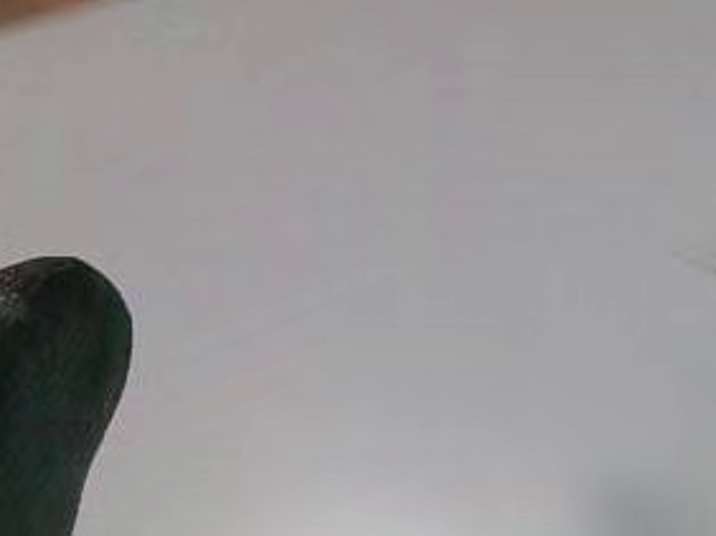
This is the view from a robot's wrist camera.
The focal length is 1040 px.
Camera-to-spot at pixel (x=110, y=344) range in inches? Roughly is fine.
4 inches
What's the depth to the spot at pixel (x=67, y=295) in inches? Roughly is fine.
4 inches
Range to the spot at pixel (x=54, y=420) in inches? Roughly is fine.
3 inches
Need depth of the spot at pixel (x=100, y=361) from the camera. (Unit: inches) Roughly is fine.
4 inches
